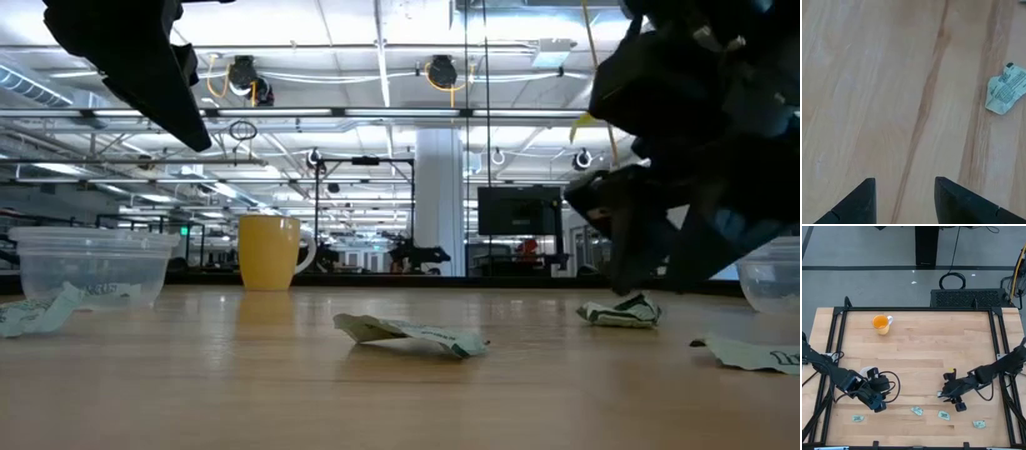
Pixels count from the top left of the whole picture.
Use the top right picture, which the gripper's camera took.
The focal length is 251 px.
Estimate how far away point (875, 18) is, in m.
0.258
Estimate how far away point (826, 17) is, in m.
0.258
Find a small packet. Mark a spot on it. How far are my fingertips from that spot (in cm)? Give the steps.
Where the fingertips would meet: at (903, 185), depth: about 11.0 cm
Small packet: at (1008, 86), depth: about 23.1 cm
Ahead = object depth - fingertip depth = 23.1 - 11.0 = 12.1 cm
Right of the fingertips: about 10.9 cm
Down from the fingertips: about -7.0 cm
Distance = sqrt(ahead^2 + right^2 + down^2) = sqrt(12.1^2 + 10.9^2 + (-7.0)^2) = 17.7 cm
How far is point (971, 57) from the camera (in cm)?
24.7
